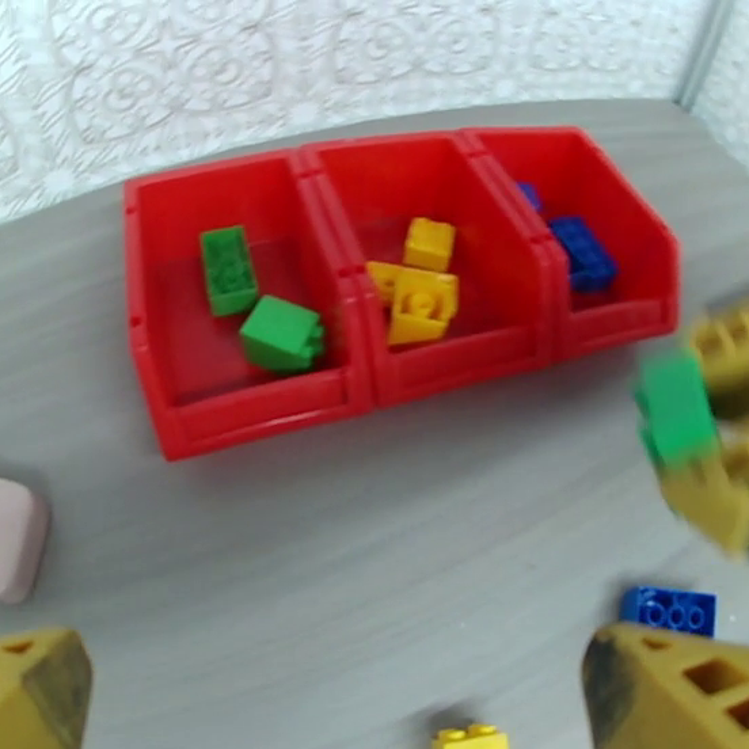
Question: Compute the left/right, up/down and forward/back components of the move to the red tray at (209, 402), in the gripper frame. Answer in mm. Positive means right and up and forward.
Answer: [-61, -55, +206]

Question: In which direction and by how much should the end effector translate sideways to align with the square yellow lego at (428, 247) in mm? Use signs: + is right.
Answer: +74

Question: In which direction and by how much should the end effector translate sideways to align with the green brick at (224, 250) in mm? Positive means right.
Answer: -69

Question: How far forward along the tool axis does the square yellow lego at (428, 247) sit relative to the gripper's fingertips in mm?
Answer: 336

